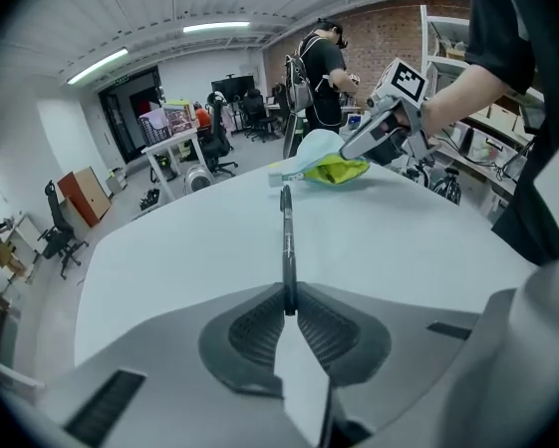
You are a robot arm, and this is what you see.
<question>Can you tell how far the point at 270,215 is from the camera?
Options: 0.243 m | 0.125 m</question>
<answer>0.243 m</answer>
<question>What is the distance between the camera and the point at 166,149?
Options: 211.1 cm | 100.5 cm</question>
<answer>211.1 cm</answer>
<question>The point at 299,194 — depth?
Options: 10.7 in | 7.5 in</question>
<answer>10.7 in</answer>
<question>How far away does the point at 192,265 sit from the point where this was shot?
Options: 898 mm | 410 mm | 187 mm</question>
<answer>187 mm</answer>
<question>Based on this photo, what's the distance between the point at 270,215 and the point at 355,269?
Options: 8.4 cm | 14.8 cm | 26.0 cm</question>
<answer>14.8 cm</answer>
